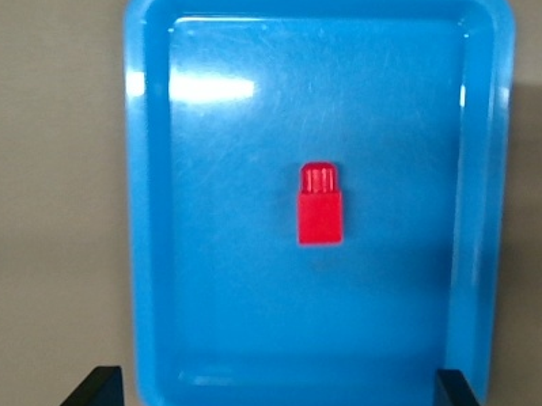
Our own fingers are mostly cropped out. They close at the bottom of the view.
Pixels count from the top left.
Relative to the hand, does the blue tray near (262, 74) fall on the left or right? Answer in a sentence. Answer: I'd say left.
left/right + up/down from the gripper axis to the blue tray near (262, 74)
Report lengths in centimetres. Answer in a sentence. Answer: You'd move 2.6 cm left and 13.5 cm up.
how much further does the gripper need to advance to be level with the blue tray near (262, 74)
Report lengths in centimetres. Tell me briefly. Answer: About 23.4 cm.
